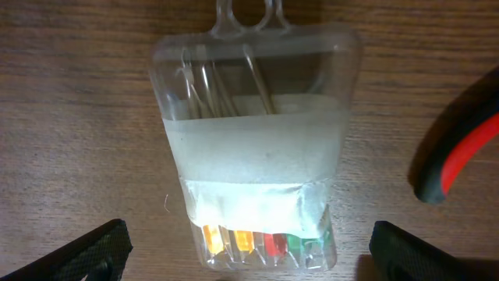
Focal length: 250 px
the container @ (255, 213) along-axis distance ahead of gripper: 6 mm
